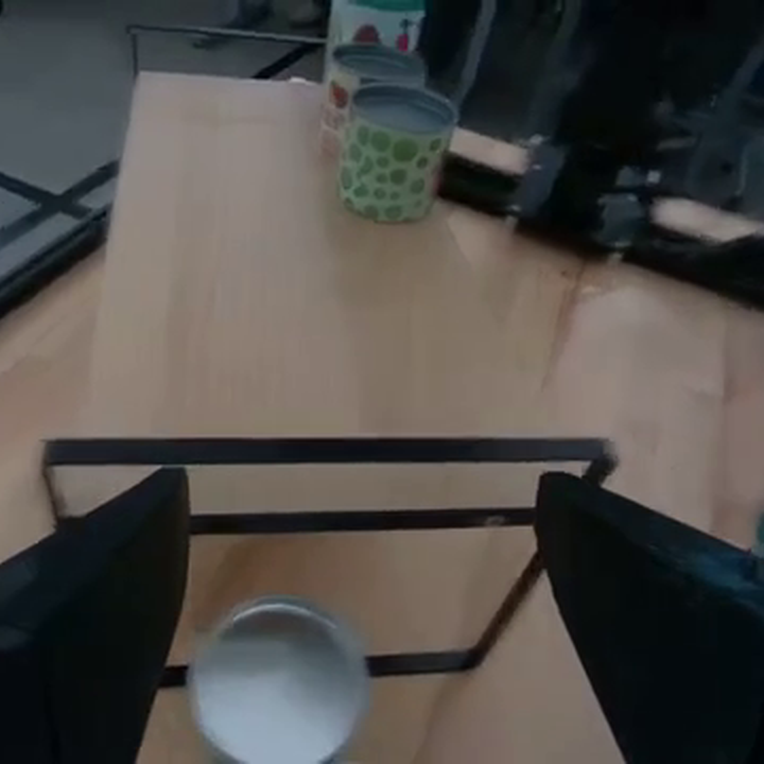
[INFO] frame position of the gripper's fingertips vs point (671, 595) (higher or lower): higher
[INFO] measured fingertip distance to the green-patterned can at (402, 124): 318 mm
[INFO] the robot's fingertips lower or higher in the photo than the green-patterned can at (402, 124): lower
